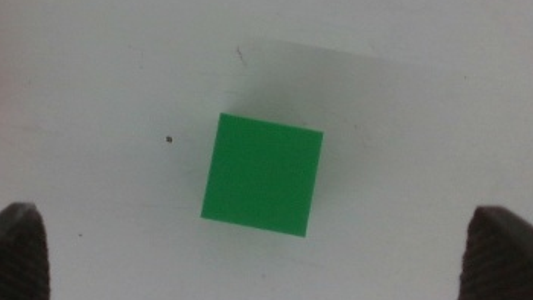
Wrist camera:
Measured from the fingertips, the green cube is 20 centimetres away.
